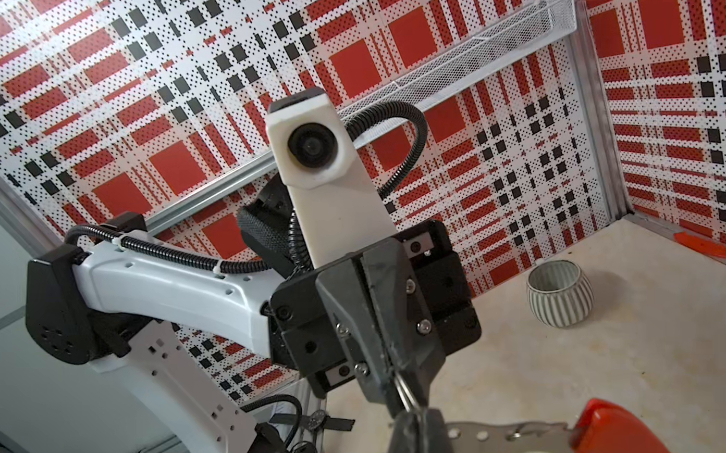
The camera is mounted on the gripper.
From the lens, the spot at (x=696, y=10) is about 406 mm away.
The spot at (x=201, y=137) appears at a camera distance of 689 mm.
The distance from the camera to the spot at (x=481, y=254) is 764 mm.
In this photo, of the spot at (x=455, y=111) and the spot at (x=315, y=114), the one closer to the camera is the spot at (x=315, y=114).
From the lens, the spot at (x=183, y=416) is about 426 mm away.
In this image, the depth of the spot at (x=67, y=385) is roughly 858 mm.
Going straight from the spot at (x=201, y=137) to the spot at (x=183, y=416) covers 446 mm.
